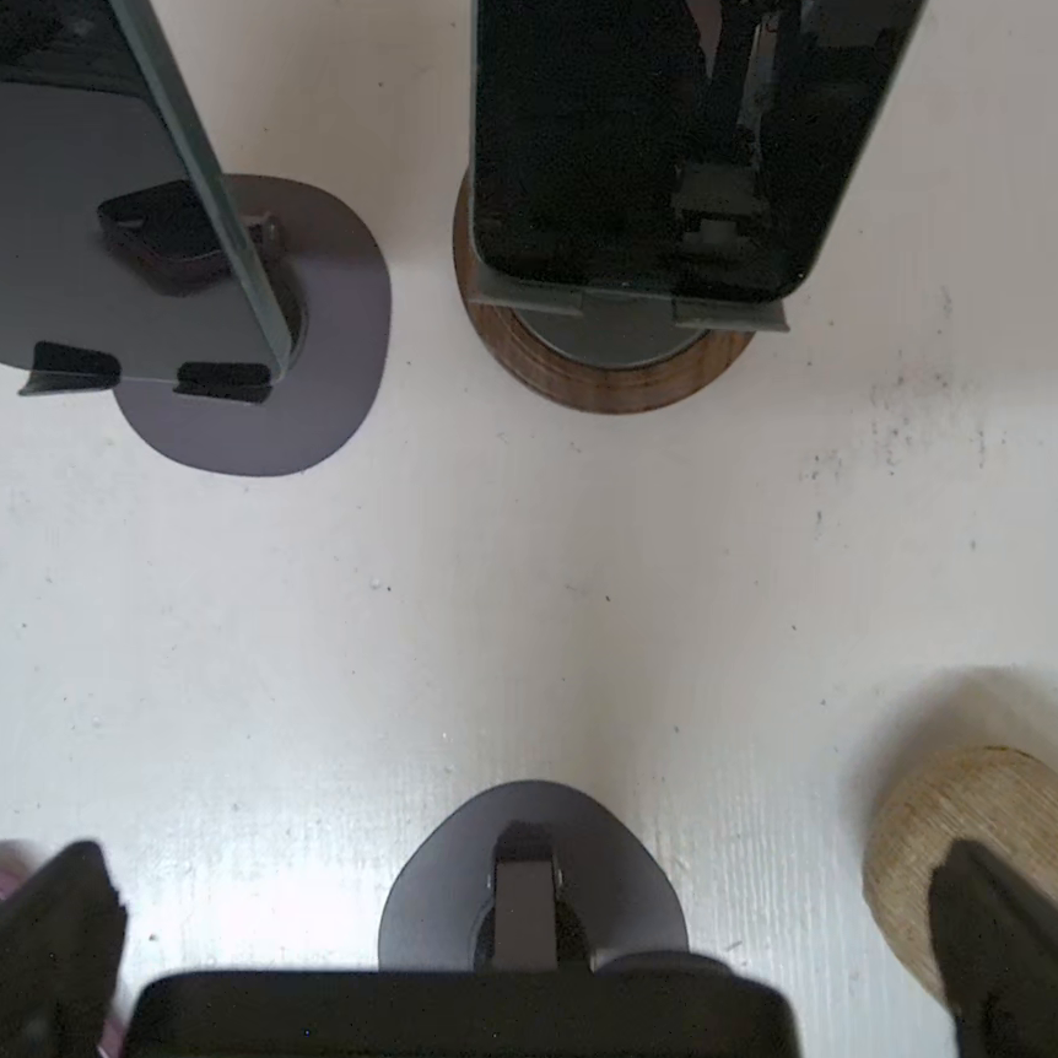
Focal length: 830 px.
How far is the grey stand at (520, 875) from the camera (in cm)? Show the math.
Real span ≈ 7.5 cm
Opposite edges: (398, 876), (665, 874)
Span in the image = √((665 - 398)² + (876 - 874)²) = 267 px
Depth = focal length × real span / span in the image = 830 × 7.5 / 267 = 23.3 cm
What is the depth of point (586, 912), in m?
0.231
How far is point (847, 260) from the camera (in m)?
0.239
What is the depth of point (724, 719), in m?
0.234
